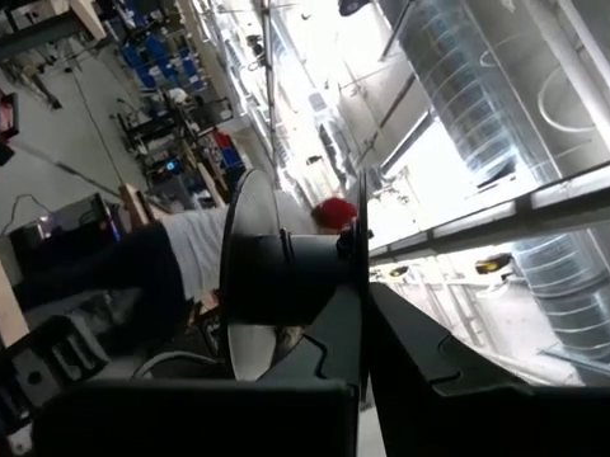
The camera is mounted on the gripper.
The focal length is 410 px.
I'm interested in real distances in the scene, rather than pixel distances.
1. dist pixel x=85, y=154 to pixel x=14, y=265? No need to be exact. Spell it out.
Two hundred twenty-four centimetres
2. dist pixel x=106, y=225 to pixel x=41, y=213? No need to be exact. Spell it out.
Seventy-seven centimetres
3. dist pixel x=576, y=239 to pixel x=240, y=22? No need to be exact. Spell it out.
Five hundred centimetres
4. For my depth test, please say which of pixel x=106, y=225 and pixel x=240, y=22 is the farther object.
Pixel x=240, y=22
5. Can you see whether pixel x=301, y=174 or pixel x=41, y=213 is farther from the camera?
Pixel x=301, y=174
